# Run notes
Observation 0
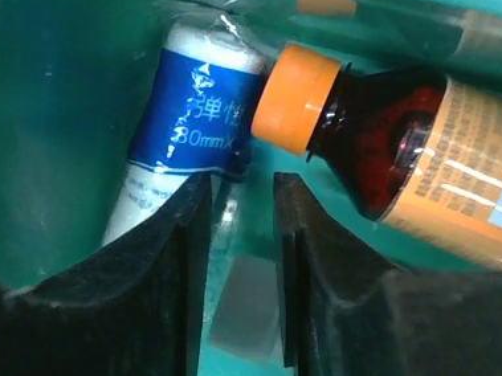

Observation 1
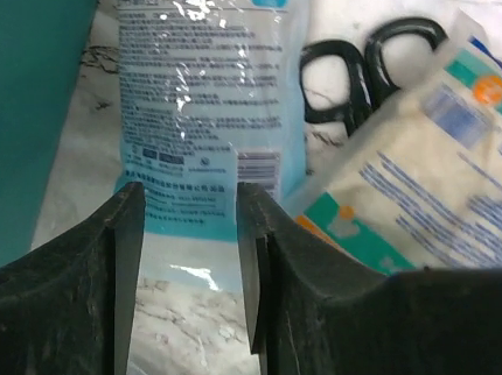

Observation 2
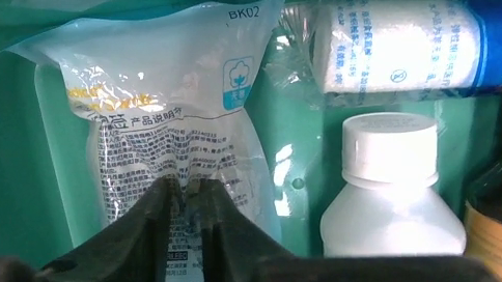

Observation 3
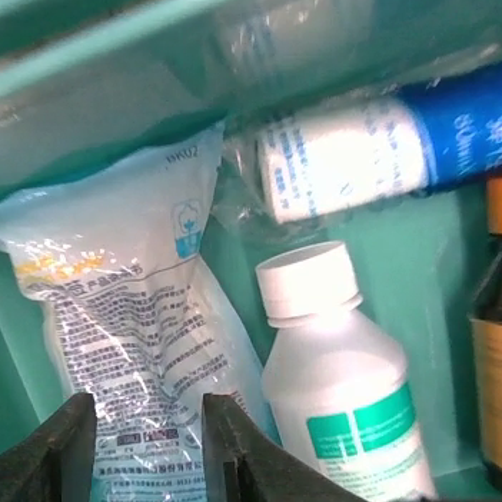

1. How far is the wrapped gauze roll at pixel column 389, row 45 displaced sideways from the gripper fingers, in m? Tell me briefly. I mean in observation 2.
0.063 m to the right, roughly.
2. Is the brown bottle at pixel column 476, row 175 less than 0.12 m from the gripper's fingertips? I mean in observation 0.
Yes.
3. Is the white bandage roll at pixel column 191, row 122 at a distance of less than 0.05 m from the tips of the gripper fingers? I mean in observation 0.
Yes.
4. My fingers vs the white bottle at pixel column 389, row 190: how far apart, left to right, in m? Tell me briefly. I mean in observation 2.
Maybe 0.063 m to the right.
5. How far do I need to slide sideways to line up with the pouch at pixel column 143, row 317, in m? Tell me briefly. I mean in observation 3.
For the pouch at pixel column 143, row 317: 0.002 m to the left.
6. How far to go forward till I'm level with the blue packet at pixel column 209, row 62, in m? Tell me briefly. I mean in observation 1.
Roughly 0.050 m ahead of the tips.
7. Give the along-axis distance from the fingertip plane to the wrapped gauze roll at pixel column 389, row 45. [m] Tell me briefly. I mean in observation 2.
0.017 m more.
